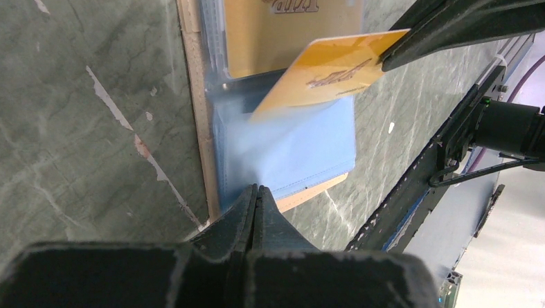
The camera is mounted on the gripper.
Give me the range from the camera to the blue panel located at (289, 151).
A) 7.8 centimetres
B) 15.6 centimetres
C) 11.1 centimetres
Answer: B) 15.6 centimetres
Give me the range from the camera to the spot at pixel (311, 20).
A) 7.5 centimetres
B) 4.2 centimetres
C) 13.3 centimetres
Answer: C) 13.3 centimetres
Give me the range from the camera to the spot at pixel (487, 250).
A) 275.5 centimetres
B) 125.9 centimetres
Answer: B) 125.9 centimetres
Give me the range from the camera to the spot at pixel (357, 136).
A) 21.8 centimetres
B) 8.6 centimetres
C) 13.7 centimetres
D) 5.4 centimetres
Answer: A) 21.8 centimetres
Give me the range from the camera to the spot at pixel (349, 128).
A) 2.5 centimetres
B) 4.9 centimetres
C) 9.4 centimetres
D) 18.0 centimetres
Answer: D) 18.0 centimetres
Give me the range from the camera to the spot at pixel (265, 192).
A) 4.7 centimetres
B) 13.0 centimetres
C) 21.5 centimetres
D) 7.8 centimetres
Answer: B) 13.0 centimetres
